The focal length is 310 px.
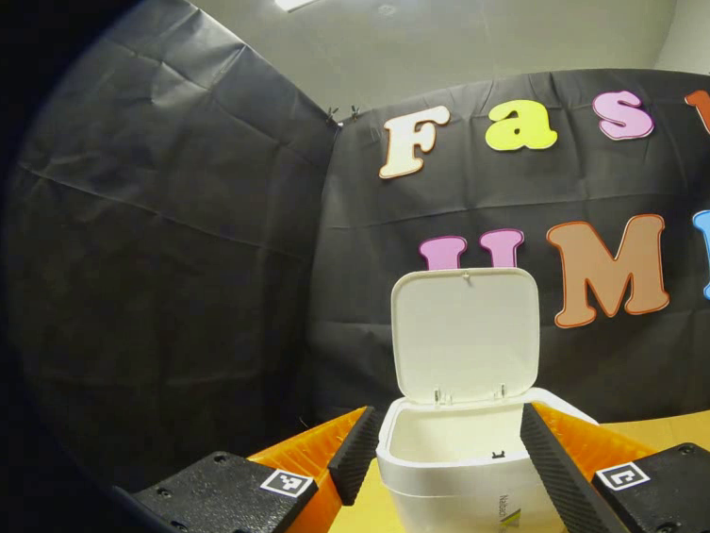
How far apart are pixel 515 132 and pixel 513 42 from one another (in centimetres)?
142.5

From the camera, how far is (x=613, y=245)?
500mm

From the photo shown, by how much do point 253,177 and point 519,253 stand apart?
74.5 cm

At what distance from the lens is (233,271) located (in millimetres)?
724

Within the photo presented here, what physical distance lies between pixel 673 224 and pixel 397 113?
999mm

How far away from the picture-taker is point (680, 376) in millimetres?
355

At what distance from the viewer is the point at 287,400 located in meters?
0.836

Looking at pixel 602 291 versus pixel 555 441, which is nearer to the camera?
pixel 555 441

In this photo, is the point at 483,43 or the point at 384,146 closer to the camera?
the point at 384,146

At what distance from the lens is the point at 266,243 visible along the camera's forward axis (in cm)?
82.7

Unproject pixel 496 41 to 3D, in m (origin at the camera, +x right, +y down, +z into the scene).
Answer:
(0.773, -1.751, 1.300)

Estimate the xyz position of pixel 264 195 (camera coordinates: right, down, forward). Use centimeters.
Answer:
(-27.1, -22.2, 81.6)

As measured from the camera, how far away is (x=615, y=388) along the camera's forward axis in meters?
0.475

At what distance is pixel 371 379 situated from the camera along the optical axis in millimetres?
887

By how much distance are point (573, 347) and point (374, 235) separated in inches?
26.67

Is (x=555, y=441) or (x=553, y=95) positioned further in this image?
(x=553, y=95)

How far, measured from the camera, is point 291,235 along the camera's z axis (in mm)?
921

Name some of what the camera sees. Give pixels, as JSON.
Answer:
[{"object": "garbage bin", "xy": [470, 508]}]
